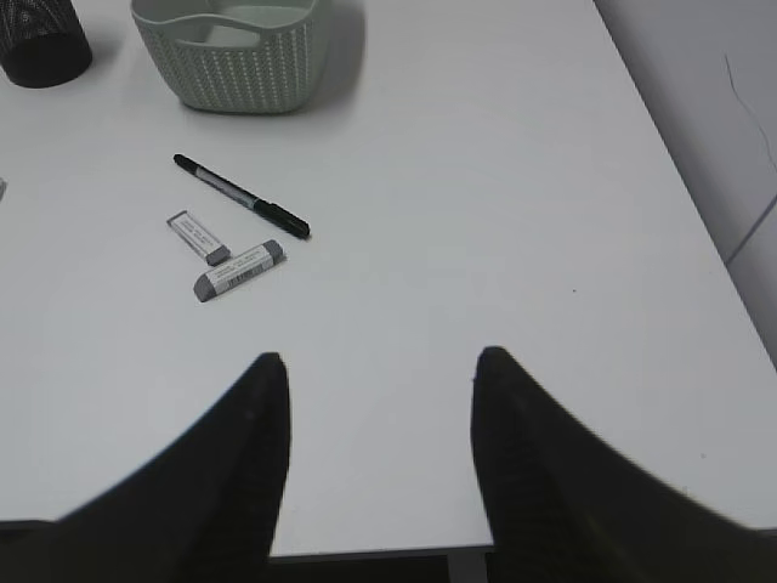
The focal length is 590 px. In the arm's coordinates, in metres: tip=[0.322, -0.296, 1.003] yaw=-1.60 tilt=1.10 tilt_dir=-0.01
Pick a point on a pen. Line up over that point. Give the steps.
Pen: at (240, 196)
Where the gripper would land: below the picture
Offset right in the picture ≈ -0.109 m
Offset up in the picture ≈ 0.273 m
Picture right, in the arm's axes = (cos(yaw), sin(yaw)) = (cos(-1.60), sin(-1.60)) = (-0.029, -1.000)
Picture up, in the arm's axes = (-sin(yaw), cos(yaw)) = (1.000, -0.029)
Move = offset right · picture right + offset up · picture up = -0.109 · (-0.029, -1.000) + 0.273 · (1.000, -0.029) = (0.276, 0.101) m
New position = tip + move = (0.322, -0.296) + (0.276, 0.101) = (0.598, -0.195) m
Length of the move = √(0.276² + 0.101²) = 0.294 m
Lined up before the move (within 0.02 m)? 0.294 ≥ 0.02, so no
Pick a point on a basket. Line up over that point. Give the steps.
Basket: at (232, 55)
Where the gripper would land: below the picture
Offset right in the picture ≈ -0.116 m
Offset up in the picture ≈ 0.367 m
Picture right, in the arm's axes = (cos(yaw), sin(yaw)) = (cos(-1.60), sin(-1.60)) = (-0.029, -1.000)
Picture up, in the arm's axes = (-sin(yaw), cos(yaw)) = (1.000, -0.029)
Move = offset right · picture right + offset up · picture up = -0.116 · (-0.029, -1.000) + 0.367 · (1.000, -0.029) = (0.370, 0.105) m
New position = tip + move = (0.322, -0.296) + (0.370, 0.105) = (0.692, -0.191) m
Length of the move = √(0.370² + 0.105²) = 0.385 m
Lined up before the move (within 0.02 m)? 0.385 ≥ 0.02, so no
